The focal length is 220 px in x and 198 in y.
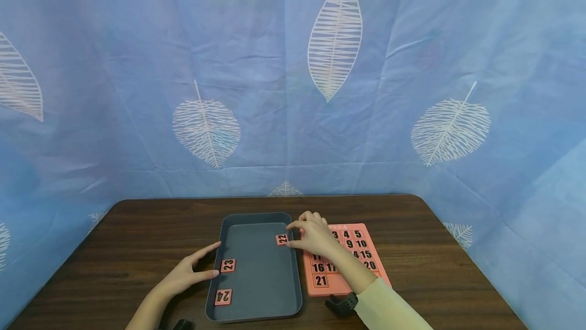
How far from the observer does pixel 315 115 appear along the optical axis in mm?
545

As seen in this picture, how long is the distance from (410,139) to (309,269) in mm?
468

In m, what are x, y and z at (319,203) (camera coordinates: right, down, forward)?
(0.106, 0.132, 0.696)

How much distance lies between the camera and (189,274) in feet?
1.446

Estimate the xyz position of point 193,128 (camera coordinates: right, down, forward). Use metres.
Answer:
(-0.233, -0.104, 0.546)

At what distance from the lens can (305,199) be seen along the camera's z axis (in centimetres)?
72.2

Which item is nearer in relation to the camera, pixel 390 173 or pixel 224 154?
pixel 224 154

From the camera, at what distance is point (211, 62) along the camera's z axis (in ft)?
1.476

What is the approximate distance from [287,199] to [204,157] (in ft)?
1.002

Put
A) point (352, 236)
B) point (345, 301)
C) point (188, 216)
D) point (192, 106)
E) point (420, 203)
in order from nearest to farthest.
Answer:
1. point (345, 301)
2. point (192, 106)
3. point (352, 236)
4. point (188, 216)
5. point (420, 203)

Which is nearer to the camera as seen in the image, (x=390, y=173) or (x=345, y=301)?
(x=345, y=301)

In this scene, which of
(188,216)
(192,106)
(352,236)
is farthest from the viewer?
(188,216)

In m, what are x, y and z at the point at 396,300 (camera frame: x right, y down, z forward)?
(0.189, 0.255, 0.373)

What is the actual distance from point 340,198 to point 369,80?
40.8 centimetres

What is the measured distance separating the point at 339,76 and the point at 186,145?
426 millimetres

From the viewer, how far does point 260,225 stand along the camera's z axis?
60.7 centimetres

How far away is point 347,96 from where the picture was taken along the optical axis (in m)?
0.513

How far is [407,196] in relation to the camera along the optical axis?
0.752 metres

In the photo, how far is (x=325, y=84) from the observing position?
1.612 ft

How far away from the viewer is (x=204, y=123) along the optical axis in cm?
54.8

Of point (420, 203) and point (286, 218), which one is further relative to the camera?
point (420, 203)

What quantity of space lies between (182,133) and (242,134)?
149 millimetres

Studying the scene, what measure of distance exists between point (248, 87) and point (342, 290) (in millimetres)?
534
